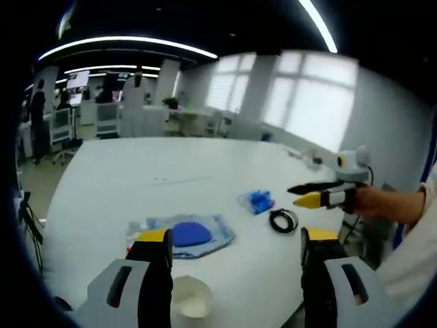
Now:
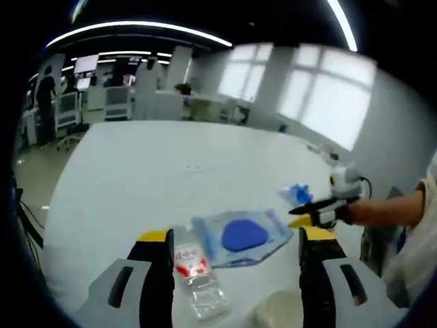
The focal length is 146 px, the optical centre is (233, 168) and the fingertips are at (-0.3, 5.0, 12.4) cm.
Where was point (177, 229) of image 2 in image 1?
[134, 225]
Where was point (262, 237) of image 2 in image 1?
[206, 237]
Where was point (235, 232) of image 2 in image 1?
[181, 232]
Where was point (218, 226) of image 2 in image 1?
[167, 226]
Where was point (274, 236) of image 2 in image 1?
[217, 237]
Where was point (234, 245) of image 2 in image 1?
[178, 242]
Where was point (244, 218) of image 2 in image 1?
[192, 221]
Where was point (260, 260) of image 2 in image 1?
[198, 255]
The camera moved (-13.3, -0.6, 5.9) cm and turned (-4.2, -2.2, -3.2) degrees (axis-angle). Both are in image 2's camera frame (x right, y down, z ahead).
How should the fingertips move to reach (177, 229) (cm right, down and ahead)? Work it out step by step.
Same point in image 1: (134, 225)
Lens distortion: too large to triangulate
Depth ~ 23.1 cm
Right of the camera ~ -10.1 cm
Down from the camera ~ 10.9 cm
From the fingertips = (right, down, depth) - fingertips = (-10.1, 10.9, 23.1) - (-0.3, 5.0, 12.4) = (-9.8, 5.9, 10.7) cm
Would the fingertips close on that exact spot? no
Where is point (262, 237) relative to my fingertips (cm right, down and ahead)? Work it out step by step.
Same point in image 1: (206, 237)
Lens distortion: too large to triangulate
Depth ~ 29.5 cm
Right of the camera ~ 6.6 cm
Down from the camera ~ 15.4 cm
From the fingertips = (right, down, depth) - fingertips = (6.6, 15.4, 29.5) - (-0.3, 5.0, 12.4) = (6.9, 10.4, 17.1) cm
Would the fingertips close on that exact spot? no
